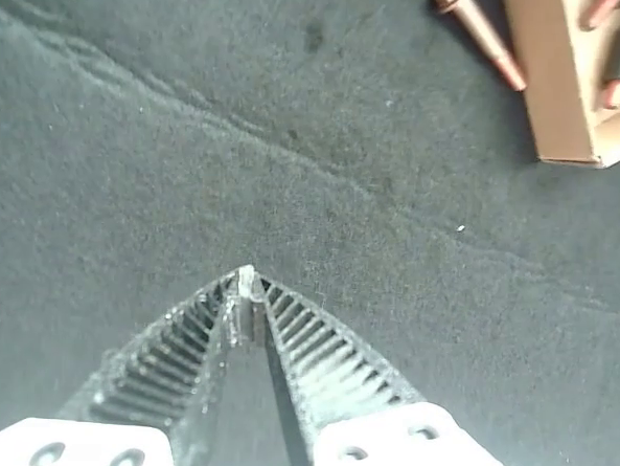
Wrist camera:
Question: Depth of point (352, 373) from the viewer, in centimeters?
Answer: About 10 cm

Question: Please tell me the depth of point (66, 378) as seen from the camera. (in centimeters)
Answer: About 21 cm

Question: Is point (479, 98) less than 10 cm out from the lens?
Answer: Nope

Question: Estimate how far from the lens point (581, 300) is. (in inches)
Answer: About 11 in

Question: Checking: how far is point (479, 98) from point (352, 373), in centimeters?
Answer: About 19 cm

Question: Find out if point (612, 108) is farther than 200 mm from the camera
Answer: Yep

